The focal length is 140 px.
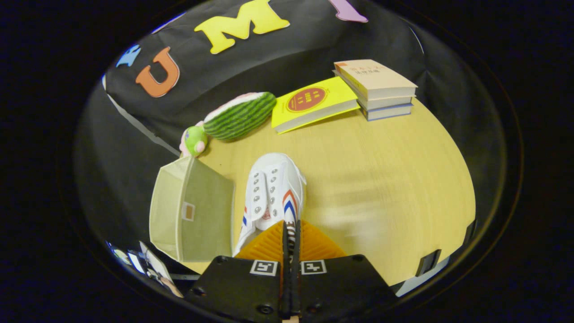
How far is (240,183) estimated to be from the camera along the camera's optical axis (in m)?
0.400

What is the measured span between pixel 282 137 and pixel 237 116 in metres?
0.172

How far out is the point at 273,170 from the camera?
0.203 metres

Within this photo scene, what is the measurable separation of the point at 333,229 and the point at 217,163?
45.6cm

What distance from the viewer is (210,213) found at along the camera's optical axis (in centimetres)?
27.5

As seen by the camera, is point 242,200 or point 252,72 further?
point 252,72

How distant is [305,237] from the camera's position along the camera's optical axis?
109 mm

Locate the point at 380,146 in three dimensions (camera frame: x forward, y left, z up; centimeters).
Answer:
(32.1, -23.0, 5.0)

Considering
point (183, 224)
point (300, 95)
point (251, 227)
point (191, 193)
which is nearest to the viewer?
point (251, 227)

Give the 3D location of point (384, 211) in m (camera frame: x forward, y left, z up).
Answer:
(0.236, -0.193, -0.113)

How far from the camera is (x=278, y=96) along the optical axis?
642 mm

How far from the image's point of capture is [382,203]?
247 mm

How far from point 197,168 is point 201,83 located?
22.50 inches

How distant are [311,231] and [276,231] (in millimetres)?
33

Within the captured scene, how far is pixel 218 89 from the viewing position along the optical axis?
1.824 ft

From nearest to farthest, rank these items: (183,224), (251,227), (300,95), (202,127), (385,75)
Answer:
1. (251,227)
2. (183,224)
3. (385,75)
4. (300,95)
5. (202,127)

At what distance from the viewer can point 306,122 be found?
421 millimetres

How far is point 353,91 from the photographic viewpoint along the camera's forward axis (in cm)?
35.9

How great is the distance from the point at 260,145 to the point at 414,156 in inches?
18.14

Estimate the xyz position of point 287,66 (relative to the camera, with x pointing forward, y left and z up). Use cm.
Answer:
(50.9, 1.6, 50.0)

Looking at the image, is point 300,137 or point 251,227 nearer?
point 251,227

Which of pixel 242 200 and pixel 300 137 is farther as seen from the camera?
pixel 300 137

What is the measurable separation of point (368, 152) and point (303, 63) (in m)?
0.536
